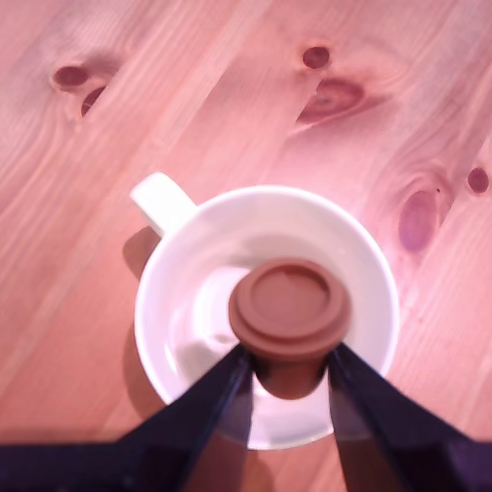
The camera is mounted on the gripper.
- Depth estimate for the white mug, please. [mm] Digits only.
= 163
